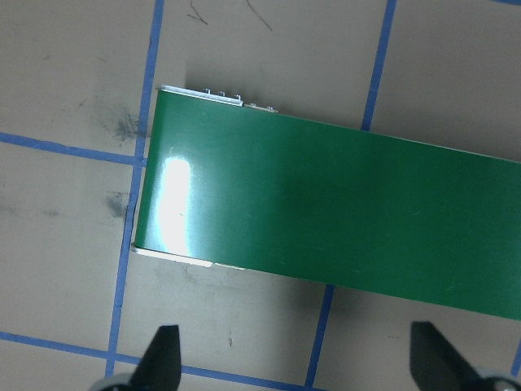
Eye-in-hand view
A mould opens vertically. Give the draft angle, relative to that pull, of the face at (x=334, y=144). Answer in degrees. 90
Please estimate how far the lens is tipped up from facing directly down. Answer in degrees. 7
